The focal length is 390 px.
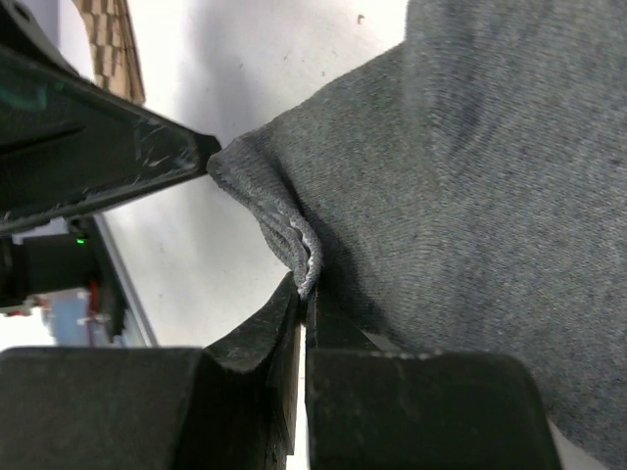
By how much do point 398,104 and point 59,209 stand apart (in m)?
0.114

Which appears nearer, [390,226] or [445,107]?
[445,107]

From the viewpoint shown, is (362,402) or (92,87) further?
(92,87)

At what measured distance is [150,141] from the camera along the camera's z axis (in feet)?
0.419

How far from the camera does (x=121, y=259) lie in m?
0.377

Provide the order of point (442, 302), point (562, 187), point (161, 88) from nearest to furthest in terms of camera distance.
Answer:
point (562, 187) → point (442, 302) → point (161, 88)

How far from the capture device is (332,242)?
0.436 ft

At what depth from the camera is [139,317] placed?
0.343 m

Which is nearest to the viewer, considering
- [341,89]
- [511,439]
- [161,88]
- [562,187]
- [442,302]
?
[511,439]

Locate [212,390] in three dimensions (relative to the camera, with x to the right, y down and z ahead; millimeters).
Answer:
(-11, 15, 38)

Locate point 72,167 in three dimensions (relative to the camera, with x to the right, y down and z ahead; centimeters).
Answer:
(-8.2, -2.1, 12.6)

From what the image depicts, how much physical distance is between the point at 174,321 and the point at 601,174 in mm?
277

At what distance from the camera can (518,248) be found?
8.9 centimetres

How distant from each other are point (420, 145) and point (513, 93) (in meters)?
0.024

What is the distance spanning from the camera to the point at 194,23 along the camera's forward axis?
0.696ft

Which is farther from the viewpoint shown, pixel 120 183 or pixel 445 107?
pixel 120 183

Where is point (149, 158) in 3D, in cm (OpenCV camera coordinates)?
(-5.8, -2.5, 12.8)

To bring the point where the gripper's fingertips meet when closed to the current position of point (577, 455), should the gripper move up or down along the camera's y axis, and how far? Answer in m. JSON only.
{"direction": "down", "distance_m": 0.034}

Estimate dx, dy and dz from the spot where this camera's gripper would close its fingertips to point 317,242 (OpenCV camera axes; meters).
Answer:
(0.004, -0.015, -0.017)

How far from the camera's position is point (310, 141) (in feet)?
0.437

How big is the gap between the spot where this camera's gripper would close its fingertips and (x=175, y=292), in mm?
164

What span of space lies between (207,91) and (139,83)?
10.6cm

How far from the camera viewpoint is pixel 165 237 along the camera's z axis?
11.07 inches

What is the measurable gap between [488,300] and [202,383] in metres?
0.079

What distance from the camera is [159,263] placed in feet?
0.974

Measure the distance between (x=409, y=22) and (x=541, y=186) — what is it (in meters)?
0.051

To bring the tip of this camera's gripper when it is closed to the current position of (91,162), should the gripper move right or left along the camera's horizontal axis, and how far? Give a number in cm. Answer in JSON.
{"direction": "left", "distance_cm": 7.1}
